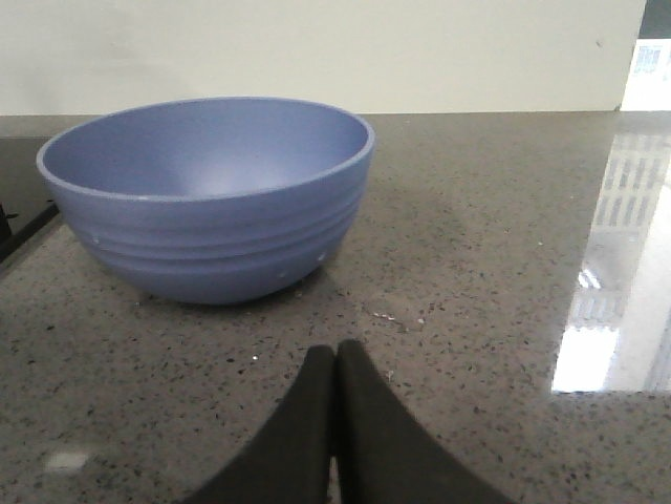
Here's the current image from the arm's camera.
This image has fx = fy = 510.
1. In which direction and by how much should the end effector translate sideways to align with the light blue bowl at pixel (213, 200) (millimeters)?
Should be 45 mm to the left.
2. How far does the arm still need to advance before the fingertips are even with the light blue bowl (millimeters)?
Looks like 81 mm.
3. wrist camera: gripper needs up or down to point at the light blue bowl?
The answer is up.
